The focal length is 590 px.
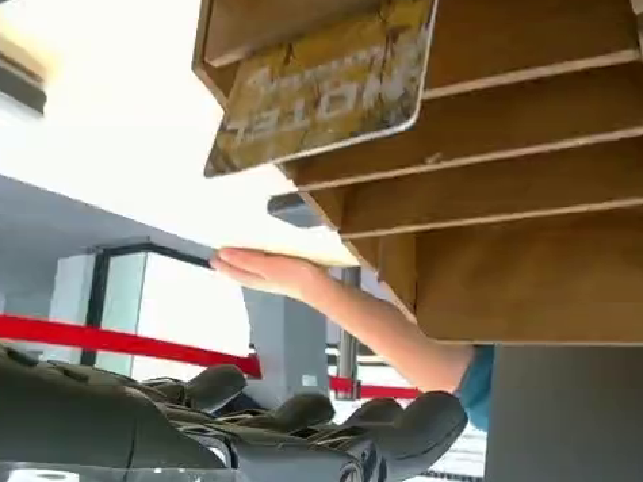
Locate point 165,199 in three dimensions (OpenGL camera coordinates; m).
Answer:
(-0.139, 0.037, -0.524)

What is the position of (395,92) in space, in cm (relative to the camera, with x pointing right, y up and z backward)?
(1.4, 2.8, -11.1)

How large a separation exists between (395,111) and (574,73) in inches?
2.63

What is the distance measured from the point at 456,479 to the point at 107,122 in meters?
6.683

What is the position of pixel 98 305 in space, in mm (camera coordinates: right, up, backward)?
(-1376, -397, -3580)

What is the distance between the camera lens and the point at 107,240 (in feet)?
11.397

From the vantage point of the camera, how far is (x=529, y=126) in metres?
0.150

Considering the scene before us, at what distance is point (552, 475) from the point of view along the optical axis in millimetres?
249

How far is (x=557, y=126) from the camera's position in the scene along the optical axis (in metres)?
0.146

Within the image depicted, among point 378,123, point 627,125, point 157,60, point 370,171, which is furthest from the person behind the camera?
point 157,60

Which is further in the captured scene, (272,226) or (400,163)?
(272,226)

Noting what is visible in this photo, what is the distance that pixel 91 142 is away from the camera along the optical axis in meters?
0.414

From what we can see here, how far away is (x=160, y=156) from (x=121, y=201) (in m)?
0.126

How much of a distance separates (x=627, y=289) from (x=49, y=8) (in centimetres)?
27.3

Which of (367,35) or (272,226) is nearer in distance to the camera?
(367,35)

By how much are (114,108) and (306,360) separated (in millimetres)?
1291

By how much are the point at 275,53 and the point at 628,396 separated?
0.206 meters

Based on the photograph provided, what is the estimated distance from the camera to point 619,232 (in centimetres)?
20.3

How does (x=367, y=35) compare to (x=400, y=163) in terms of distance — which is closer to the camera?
(x=367, y=35)

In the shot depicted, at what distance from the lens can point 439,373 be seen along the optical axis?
28.27 inches

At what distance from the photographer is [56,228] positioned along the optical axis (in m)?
3.288

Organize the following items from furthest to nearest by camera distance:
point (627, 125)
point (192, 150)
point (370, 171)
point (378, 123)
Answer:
point (192, 150)
point (370, 171)
point (627, 125)
point (378, 123)

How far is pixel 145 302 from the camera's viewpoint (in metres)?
3.372
